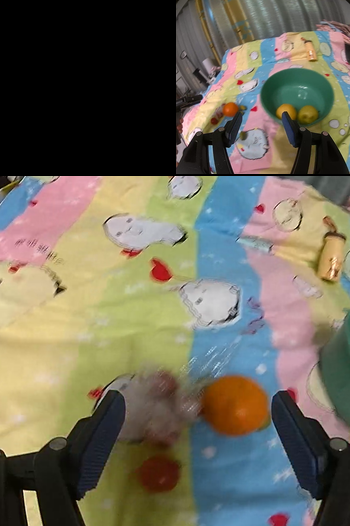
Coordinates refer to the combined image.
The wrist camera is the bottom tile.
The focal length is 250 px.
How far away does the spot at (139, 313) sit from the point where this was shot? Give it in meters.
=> 0.30 m
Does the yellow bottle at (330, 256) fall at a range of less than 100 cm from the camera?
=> yes
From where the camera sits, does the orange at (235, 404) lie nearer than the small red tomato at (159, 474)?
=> no
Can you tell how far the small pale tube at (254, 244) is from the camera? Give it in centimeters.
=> 58 cm
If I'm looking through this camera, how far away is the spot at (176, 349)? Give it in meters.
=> 0.29 m
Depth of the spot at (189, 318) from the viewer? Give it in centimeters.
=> 32 cm
